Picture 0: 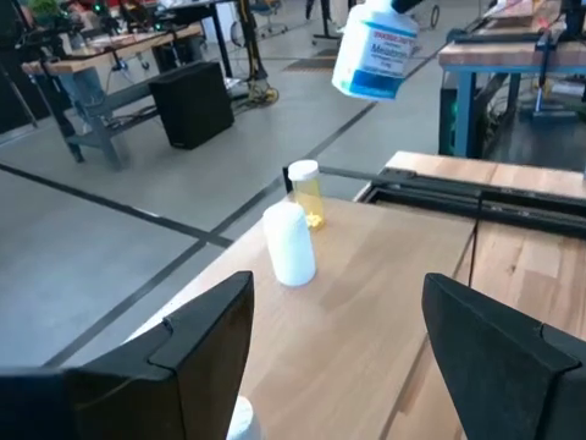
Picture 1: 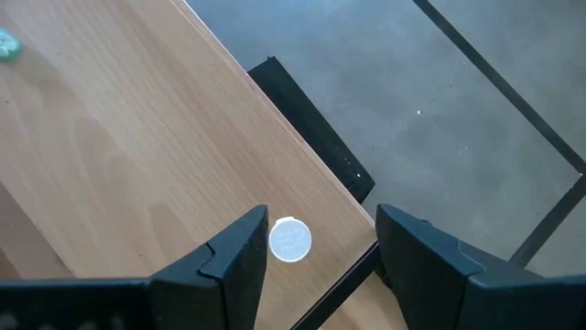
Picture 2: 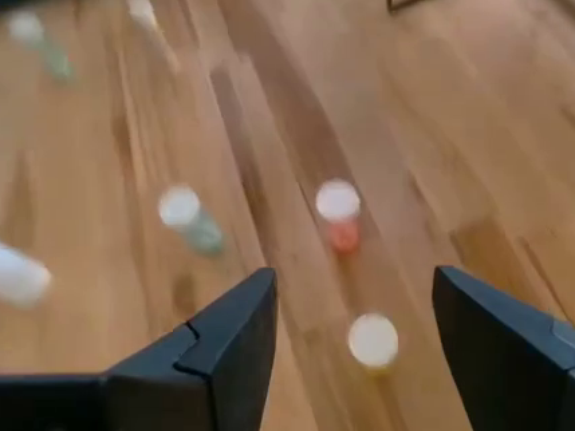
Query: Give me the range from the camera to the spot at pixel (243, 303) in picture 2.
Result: 0.08 meters
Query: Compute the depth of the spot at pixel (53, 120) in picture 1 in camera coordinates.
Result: 0.24 meters
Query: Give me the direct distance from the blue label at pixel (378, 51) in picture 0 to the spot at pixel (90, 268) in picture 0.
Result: 2.22 meters
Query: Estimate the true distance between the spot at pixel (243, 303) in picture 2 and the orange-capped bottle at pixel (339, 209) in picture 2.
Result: 0.19 meters
